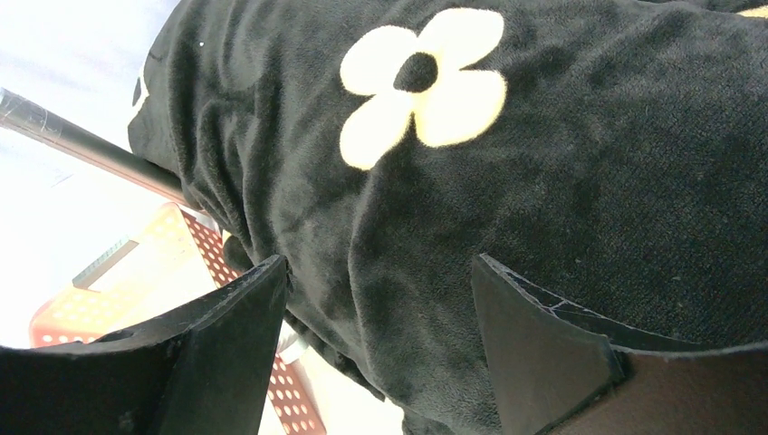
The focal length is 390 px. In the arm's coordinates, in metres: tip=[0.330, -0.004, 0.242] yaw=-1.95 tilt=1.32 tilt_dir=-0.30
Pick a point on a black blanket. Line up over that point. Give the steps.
Black blanket: at (543, 181)
Spot straight below the gripper: (415, 296)
Gap right in the picture ≈ 0.067 m
Gap up in the picture ≈ 0.038 m
Picture right, in the arm's axes = (cos(yaw), sin(yaw)) = (cos(-1.95), sin(-1.95)) = (-0.370, -0.929)
Picture up, in the arm's axes = (-sin(yaw), cos(yaw)) = (0.929, -0.370)
Move = gap right · picture right + gap up · picture up = 0.067 · (-0.370, -0.929) + 0.038 · (0.929, -0.370) = (0.011, -0.076) m
Goal = tip + move = (0.330, -0.004) + (0.011, -0.076) = (0.341, -0.080) m
Distance to move = √(0.011² + (-0.076)²) = 0.077 m
Lined up to begin with (within 0.02 m)? 0.077 ≥ 0.02, so no
